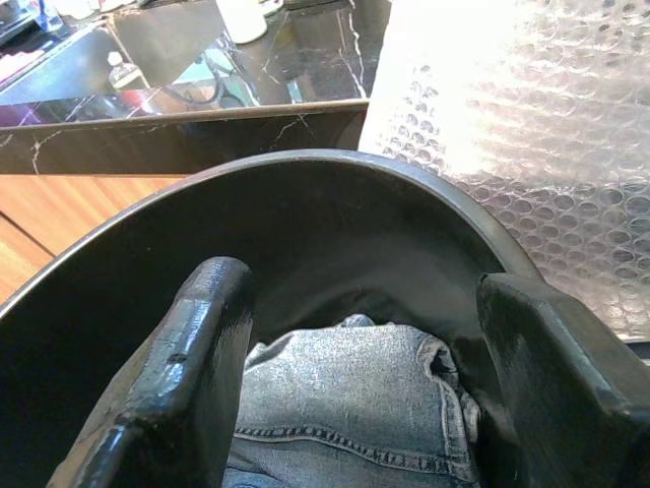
distance camera the spot at pixel 86,285
(Unit: centimeters) Roughly is fine.
about 25 cm
Distance to the spot at pixel 17,22 exceeds distance to the spot at pixel 252,21 by how much? (Unit: centimeters) Roughly is fine.
about 41 cm
Depth of the spot at pixel 281,459 from the viewer? (Unit: centimeters) Roughly is fine.
about 29 cm
